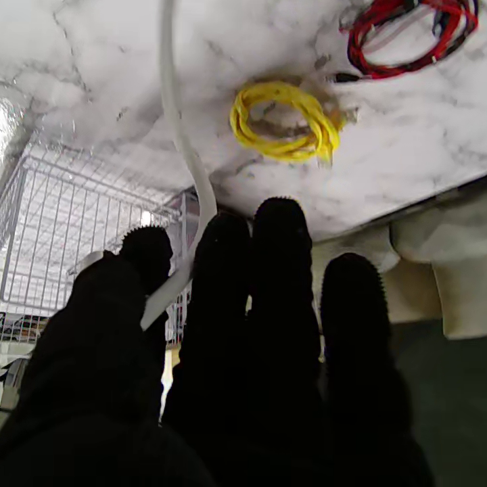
Hey, how wide's the yellow coil at (320, 143)? Reply in plain English.
=> Probably around 9.4 centimeters.
what depth is the yellow coil at (320, 143) at
Reply in plain English.
=> 31.4 centimeters.
